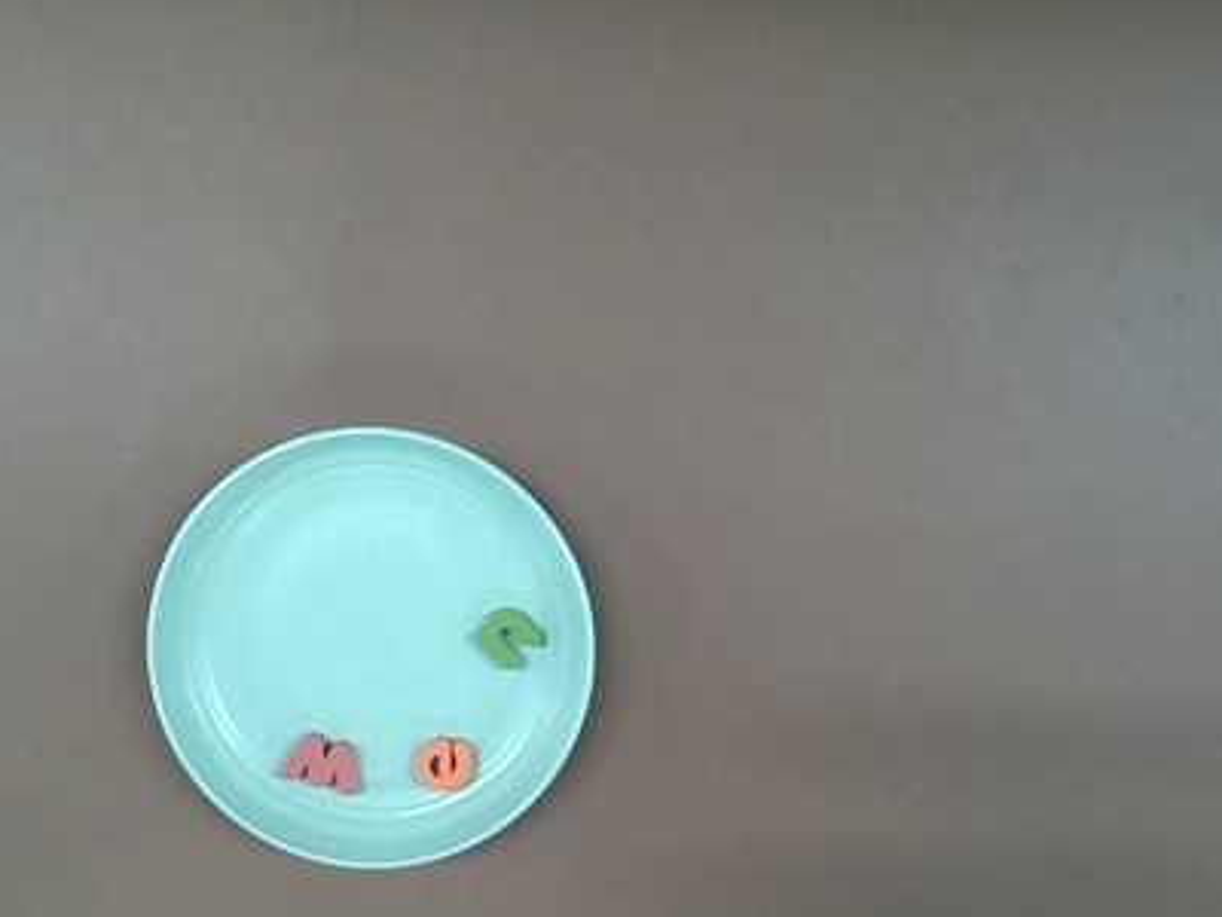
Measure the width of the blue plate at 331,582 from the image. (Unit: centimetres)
19.8 centimetres
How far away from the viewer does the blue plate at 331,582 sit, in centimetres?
53.8 centimetres
